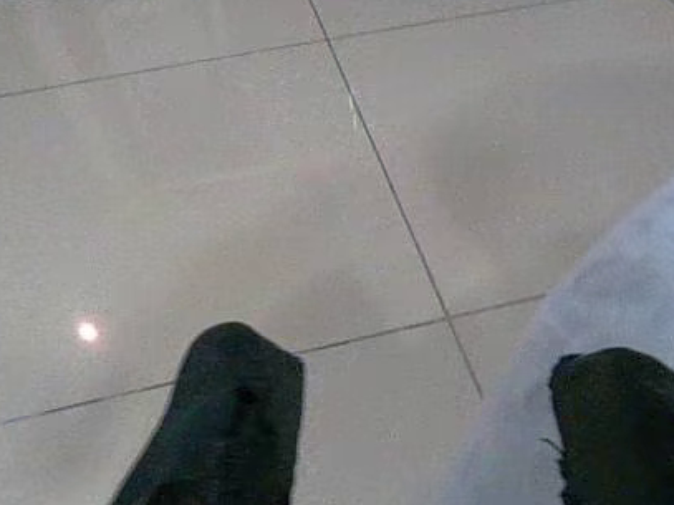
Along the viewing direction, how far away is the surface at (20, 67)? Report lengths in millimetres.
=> ~1089 millimetres
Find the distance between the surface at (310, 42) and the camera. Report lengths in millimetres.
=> ~1064 millimetres
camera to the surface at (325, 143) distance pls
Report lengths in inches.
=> ~35.5 inches
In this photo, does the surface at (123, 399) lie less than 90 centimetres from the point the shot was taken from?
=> yep
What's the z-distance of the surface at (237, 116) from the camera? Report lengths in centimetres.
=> ~95.4 centimetres
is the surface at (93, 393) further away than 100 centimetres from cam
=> nope
